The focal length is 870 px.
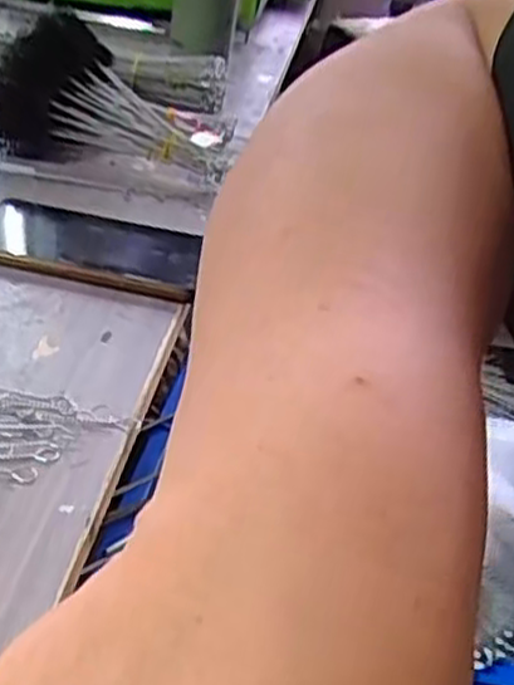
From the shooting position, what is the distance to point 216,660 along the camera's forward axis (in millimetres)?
131

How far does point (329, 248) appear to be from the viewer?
8.04 inches

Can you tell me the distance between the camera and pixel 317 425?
15.7cm

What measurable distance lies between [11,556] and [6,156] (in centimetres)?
42.8

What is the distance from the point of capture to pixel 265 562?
139 millimetres

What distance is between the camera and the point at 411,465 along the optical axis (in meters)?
0.156

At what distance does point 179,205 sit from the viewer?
690 millimetres

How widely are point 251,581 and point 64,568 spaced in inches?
9.84

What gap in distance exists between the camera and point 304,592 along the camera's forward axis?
135 mm

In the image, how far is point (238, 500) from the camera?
14.9 centimetres

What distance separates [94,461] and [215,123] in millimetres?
433

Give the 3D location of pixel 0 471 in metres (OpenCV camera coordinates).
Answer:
(-0.124, 0.062, 0.408)

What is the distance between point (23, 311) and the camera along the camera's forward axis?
0.531 meters

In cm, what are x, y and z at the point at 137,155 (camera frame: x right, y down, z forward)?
(-9.5, -14.1, 71.4)

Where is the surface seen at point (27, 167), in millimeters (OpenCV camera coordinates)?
(-176, -130, 686)

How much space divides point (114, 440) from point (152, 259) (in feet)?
0.594
